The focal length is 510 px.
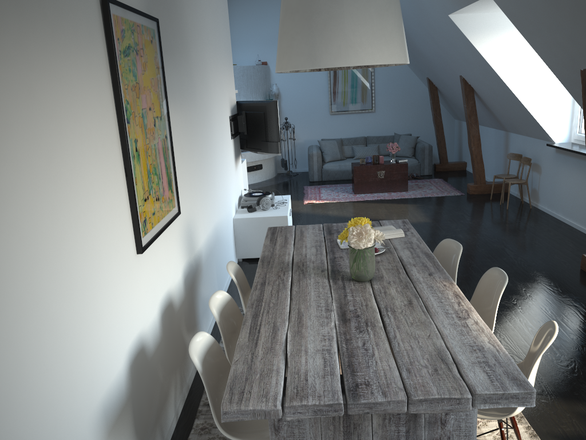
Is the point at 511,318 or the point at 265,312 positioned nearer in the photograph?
the point at 265,312

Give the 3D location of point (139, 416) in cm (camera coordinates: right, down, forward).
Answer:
(-73, 94, 242)

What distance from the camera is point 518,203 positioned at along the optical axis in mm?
7484

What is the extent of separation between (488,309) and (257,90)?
8099 mm

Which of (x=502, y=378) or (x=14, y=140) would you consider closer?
(x=14, y=140)

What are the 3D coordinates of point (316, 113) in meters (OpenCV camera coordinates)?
(0.50, -2.30, 11.00)

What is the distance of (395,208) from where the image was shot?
7.64 m

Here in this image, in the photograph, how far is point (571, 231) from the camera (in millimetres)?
6050

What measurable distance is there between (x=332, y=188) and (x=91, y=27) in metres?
7.38

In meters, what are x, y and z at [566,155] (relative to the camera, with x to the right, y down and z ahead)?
(3.39, -0.80, 6.30)

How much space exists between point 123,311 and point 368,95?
9.39 metres

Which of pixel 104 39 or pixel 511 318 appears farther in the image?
pixel 511 318

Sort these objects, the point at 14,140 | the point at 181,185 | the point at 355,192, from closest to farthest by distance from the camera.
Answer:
the point at 14,140 < the point at 181,185 < the point at 355,192

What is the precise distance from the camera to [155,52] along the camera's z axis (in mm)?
2893

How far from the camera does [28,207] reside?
61.8 inches

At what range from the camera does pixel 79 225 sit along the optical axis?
191 centimetres

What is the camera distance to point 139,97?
2587 millimetres

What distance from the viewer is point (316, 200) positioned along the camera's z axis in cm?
847

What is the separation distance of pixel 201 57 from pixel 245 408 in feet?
10.8

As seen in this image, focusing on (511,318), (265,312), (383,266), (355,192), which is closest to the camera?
(265,312)

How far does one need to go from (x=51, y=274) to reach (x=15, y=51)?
71 centimetres

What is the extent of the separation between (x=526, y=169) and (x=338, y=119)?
4.54 m

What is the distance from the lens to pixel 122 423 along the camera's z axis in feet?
7.25
